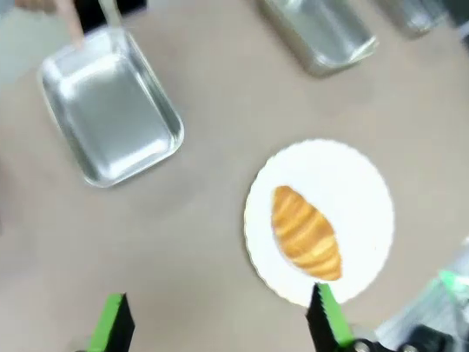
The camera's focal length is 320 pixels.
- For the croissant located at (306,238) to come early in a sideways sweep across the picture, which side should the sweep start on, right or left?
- right
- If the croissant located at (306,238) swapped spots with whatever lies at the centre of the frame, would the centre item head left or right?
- right
